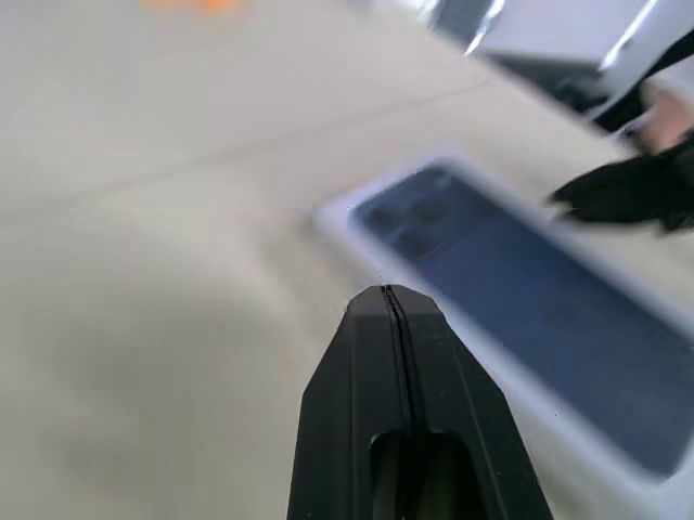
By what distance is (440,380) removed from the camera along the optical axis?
63 millimetres

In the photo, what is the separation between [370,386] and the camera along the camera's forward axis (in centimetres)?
6.3

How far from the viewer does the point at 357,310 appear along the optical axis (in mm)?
79

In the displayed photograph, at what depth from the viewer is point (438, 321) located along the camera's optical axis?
74mm

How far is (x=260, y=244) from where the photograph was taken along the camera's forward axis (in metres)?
0.210

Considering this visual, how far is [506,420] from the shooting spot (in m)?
0.060

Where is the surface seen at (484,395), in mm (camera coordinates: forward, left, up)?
(62, -20, -20)

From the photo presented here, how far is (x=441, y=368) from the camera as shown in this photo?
2.54 inches

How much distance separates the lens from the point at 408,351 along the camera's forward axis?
2.67 inches

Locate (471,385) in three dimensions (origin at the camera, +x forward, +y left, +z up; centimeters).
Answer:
(6.3, -1.8, -1.8)

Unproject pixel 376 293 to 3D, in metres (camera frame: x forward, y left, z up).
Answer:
(0.088, -0.006, -0.007)

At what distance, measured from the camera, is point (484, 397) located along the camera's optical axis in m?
0.062
